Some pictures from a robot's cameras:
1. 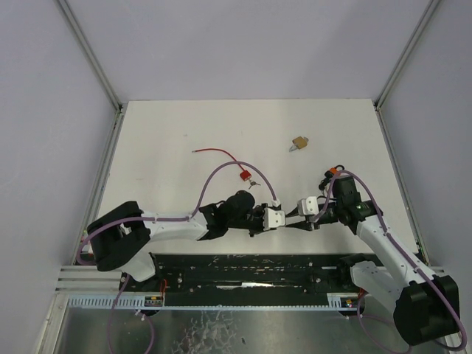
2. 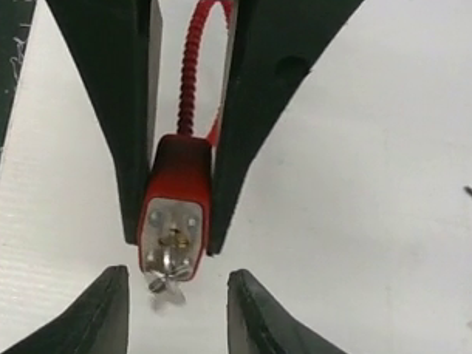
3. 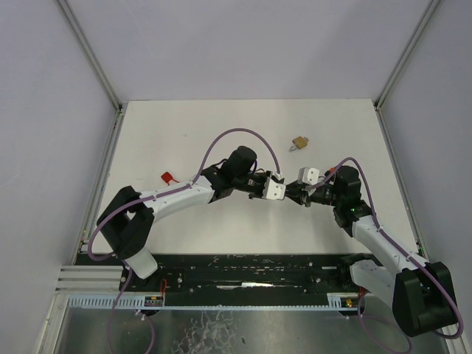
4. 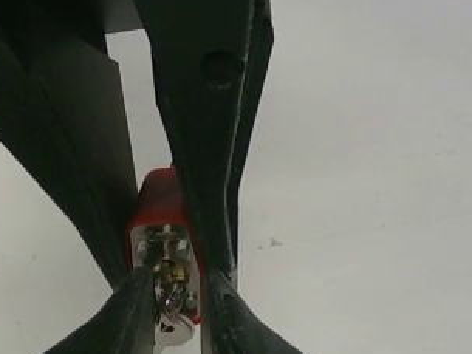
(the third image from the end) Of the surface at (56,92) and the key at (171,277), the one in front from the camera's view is the key at (171,277).
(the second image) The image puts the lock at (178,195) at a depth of 6.5 in.
